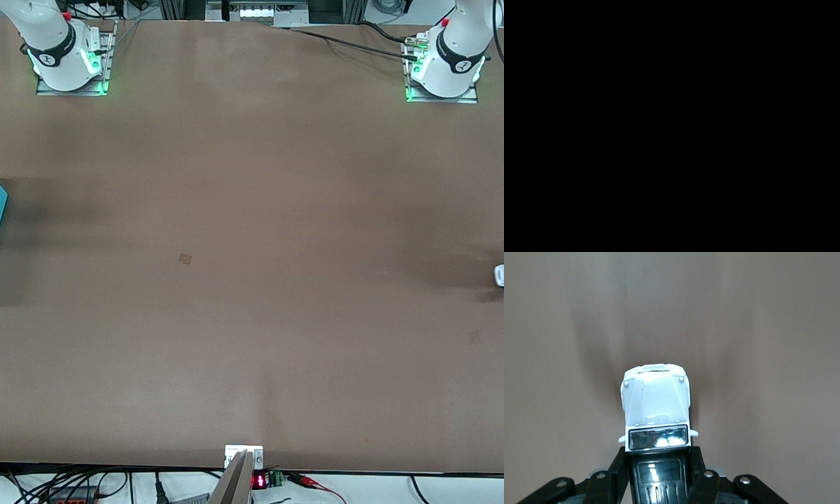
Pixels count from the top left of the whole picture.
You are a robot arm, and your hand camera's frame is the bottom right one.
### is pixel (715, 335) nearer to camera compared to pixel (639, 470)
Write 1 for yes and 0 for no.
0

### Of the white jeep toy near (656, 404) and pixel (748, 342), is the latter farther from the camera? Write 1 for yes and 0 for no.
1

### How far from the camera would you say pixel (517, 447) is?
17.4 centimetres

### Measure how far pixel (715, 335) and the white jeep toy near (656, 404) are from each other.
7.6 centimetres

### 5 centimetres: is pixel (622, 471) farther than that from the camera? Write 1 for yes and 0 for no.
1

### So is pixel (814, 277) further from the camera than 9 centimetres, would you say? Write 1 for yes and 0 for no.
1

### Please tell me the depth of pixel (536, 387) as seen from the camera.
16.5 centimetres

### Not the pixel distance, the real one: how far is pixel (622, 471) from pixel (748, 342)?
13.8 centimetres

